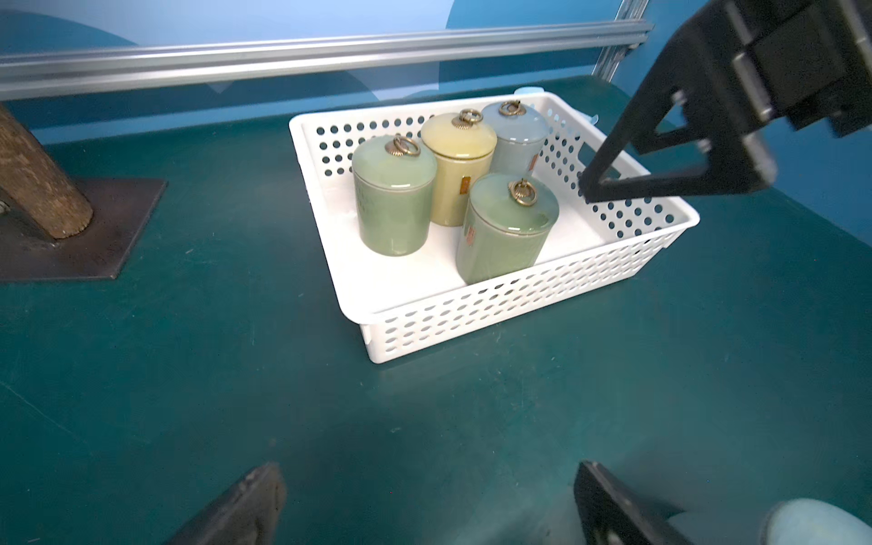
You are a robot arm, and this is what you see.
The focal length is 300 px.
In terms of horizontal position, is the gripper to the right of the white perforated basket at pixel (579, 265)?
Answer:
no
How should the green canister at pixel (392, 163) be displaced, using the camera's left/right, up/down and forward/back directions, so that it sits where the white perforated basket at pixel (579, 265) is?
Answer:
right by 16.4 cm; down by 8.4 cm; back by 0.2 cm
